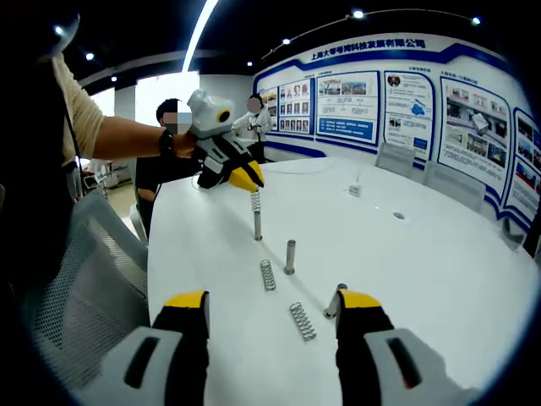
Q: I'm trying to figure out how much farther back pixel (138, 282) is than pixel (237, 299). Any idea?
A: Pixel (138, 282) sits 3.5 cm further back.
Q: how far is pixel (341, 101) from pixel (237, 299) in real life
A: That's roughly 275.9 cm.
Q: please estimate depth for pixel (286, 104)
A: 322.2 cm or so.
Q: Tell me the distance from the camera to pixel (161, 269).
A: Depth: 24.9 cm.
